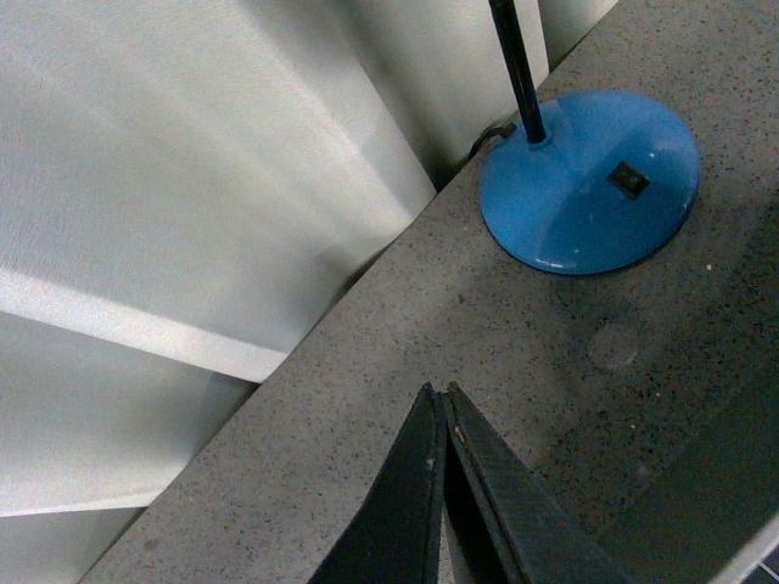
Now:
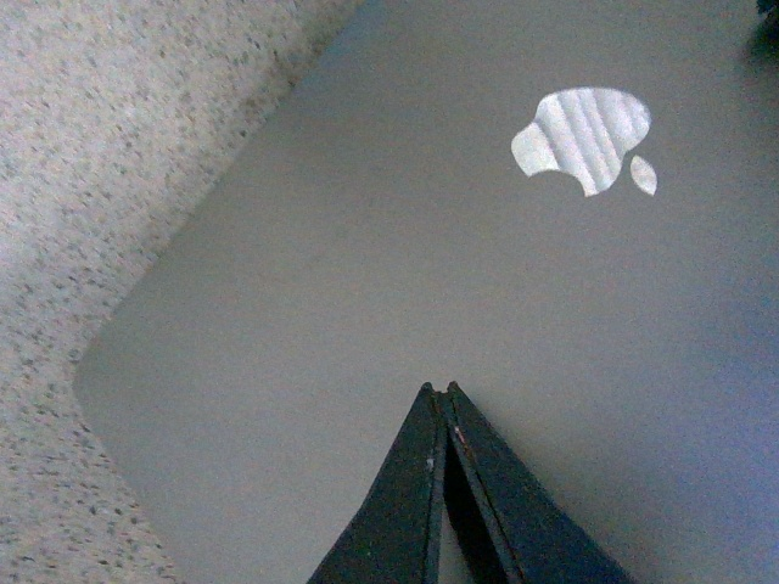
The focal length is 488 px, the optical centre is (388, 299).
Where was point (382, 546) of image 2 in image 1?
on the gripper
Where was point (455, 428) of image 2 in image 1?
on the gripper
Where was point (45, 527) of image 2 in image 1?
out of view
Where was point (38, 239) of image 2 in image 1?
hidden
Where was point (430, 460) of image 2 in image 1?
on the gripper
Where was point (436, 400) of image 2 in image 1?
on the gripper
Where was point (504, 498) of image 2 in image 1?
on the gripper
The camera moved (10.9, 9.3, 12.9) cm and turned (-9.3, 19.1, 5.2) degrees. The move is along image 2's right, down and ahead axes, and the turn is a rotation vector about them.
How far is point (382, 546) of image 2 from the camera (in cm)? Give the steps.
Match in image 1: it moves with the camera, so can't triangulate
Estimated depth ≈ 6.0 cm
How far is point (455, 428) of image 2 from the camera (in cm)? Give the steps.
Match in image 1: it moves with the camera, so can't triangulate
Estimated depth ≈ 8.3 cm
